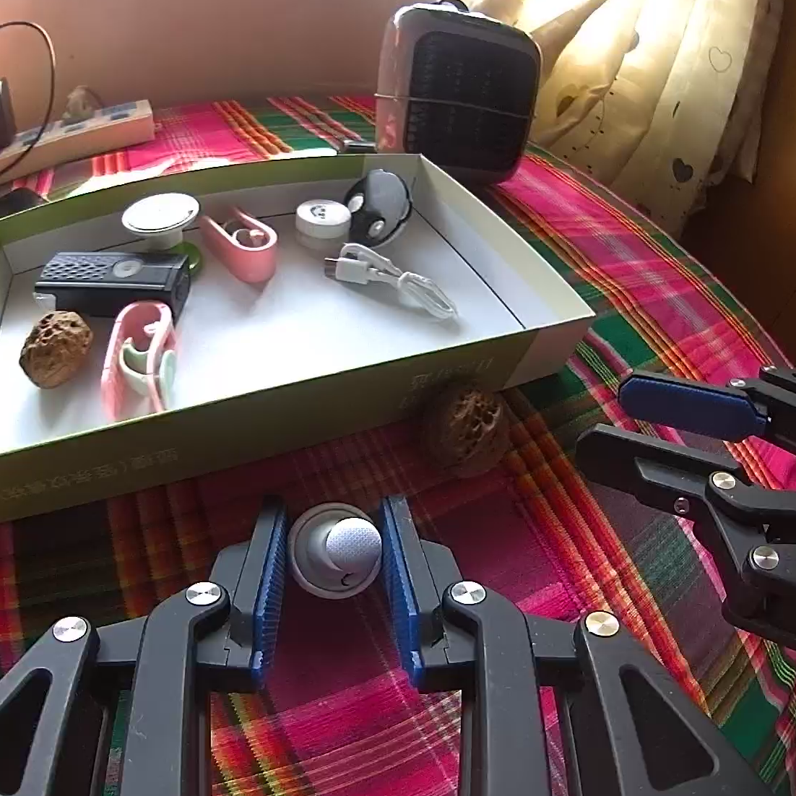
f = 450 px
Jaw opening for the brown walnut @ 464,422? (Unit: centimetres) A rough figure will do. 3 centimetres
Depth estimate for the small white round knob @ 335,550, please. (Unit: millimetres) 94 millimetres
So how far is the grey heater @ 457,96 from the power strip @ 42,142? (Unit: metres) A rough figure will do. 0.33 metres
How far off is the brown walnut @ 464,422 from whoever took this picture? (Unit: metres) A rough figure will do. 0.13 metres
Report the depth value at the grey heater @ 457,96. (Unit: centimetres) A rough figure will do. 24 centimetres
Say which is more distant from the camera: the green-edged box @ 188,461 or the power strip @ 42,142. The power strip
